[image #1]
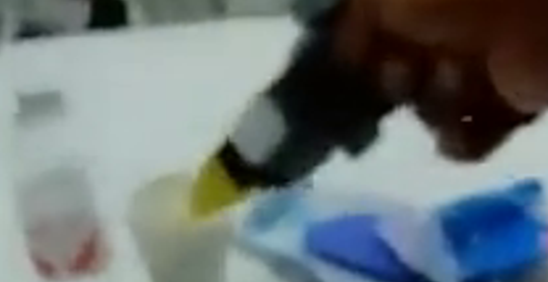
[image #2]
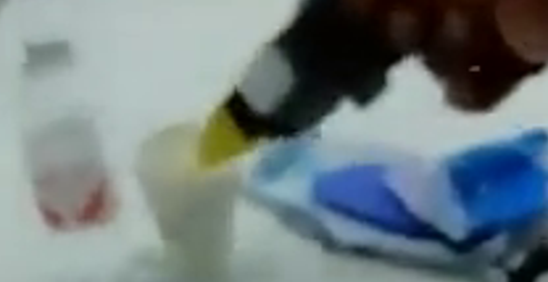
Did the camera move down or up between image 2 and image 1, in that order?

up

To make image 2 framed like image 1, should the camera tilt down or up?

up

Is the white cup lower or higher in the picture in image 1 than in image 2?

lower

